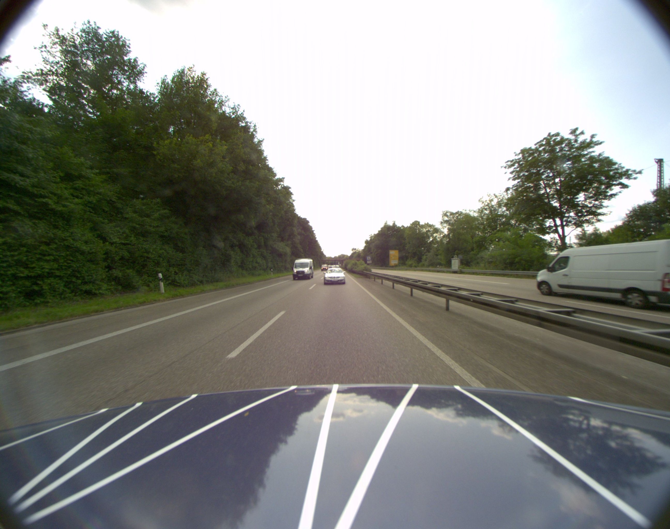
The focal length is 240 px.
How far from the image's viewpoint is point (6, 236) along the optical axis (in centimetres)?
807

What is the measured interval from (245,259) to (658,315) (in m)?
32.7

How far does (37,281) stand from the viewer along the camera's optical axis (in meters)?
8.81

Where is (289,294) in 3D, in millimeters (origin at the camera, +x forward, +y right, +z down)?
(14116, -2809, 1636)

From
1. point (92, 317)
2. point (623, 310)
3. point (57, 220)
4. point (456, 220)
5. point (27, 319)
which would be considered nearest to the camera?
point (27, 319)

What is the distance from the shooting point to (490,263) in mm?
34462

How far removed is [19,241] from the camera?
838cm

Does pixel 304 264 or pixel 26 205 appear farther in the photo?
pixel 304 264

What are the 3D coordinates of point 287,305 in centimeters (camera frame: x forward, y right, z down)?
(1020, -212, 165)

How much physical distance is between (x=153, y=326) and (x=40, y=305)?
18.3 ft

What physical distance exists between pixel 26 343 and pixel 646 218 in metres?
54.3

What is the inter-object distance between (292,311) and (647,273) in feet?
40.9

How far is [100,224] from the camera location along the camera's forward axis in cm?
1157

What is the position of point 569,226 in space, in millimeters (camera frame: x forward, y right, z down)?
(20561, 20378, -3537)

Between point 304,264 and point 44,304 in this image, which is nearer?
point 44,304

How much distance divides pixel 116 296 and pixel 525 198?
3012cm

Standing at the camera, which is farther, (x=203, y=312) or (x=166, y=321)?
(x=203, y=312)

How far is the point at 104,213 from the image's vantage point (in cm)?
1272

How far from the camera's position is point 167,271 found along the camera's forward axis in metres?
16.0

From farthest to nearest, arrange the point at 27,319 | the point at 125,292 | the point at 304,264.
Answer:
the point at 304,264 > the point at 125,292 > the point at 27,319

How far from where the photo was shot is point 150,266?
1435 centimetres

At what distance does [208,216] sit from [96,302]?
51.4 ft

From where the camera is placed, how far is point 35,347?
17.9 ft
